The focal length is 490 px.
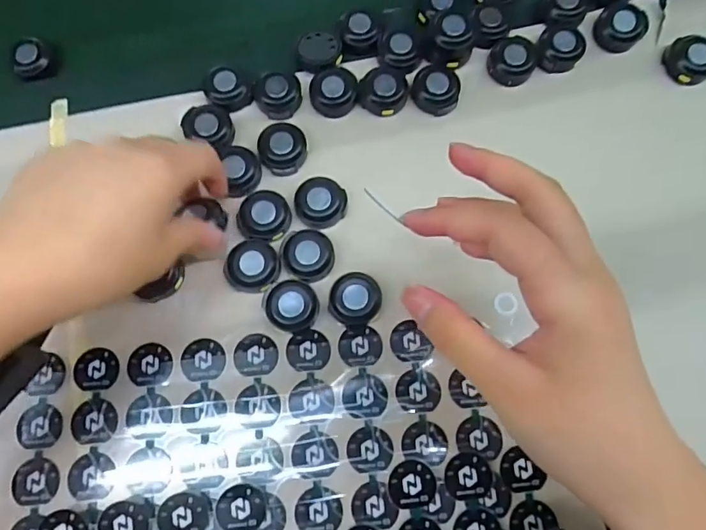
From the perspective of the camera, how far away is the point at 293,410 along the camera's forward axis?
0.862 feet

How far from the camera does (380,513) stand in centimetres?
25.0

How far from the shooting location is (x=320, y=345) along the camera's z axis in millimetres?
273

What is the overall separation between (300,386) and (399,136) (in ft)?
0.539

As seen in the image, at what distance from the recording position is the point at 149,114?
0.304 metres

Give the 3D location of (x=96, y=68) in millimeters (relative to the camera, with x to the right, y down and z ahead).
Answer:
(-172, -132, 326)

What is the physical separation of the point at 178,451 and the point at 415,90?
0.252 m

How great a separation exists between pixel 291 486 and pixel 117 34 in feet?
1.046

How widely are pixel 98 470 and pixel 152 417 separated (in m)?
0.037

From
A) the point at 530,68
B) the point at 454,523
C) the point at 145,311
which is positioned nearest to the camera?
the point at 454,523

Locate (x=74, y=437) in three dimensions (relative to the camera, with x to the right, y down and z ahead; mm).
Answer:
(-148, 92, 259)

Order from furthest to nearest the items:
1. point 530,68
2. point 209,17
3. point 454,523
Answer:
point 209,17, point 530,68, point 454,523

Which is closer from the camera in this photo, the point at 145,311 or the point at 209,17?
the point at 145,311

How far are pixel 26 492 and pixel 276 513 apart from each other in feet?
0.427

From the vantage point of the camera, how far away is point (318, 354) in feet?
0.890

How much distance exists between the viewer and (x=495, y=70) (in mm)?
312

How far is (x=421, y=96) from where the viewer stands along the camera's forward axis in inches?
12.10

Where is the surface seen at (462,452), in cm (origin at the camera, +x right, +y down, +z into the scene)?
(5.7, 9.8, 25.4)

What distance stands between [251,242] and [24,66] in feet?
0.651

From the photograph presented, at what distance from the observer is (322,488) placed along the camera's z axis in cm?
25.3

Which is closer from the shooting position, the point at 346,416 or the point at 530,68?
the point at 346,416

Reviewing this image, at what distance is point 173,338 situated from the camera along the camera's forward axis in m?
0.274
